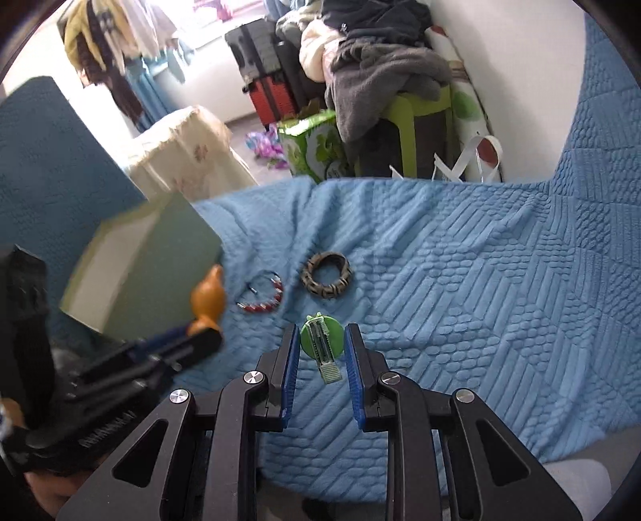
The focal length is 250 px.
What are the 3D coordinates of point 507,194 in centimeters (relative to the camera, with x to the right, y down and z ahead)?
(26.1, -10.1, 25.3)

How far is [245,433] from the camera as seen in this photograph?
5.5 centimetres

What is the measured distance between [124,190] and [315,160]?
1.800 feet

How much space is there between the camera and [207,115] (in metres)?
0.64

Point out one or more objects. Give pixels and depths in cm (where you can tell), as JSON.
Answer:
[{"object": "cloth-covered table", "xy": [184, 156], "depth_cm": 56.2}, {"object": "blue quilted blanket", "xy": [460, 281], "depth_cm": 21.0}, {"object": "red bead bracelet", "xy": [261, 298]}, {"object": "green hair clip", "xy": [322, 345], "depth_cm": 11.7}]

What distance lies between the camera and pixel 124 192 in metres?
0.36

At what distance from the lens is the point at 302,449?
6.24 inches

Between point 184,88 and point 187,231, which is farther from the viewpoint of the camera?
point 184,88

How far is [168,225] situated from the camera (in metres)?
0.23

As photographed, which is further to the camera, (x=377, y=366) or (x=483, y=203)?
(x=483, y=203)

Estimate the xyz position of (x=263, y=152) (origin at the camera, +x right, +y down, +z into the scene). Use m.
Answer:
(-0.304, -0.635, 1.226)

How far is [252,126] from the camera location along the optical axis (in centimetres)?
176.7

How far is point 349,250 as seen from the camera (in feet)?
0.84

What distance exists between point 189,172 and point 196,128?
15.5cm

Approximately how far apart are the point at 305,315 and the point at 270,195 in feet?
0.69

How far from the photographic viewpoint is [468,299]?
198mm

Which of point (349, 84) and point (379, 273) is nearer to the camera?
point (379, 273)

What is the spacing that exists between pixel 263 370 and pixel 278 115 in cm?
162.5
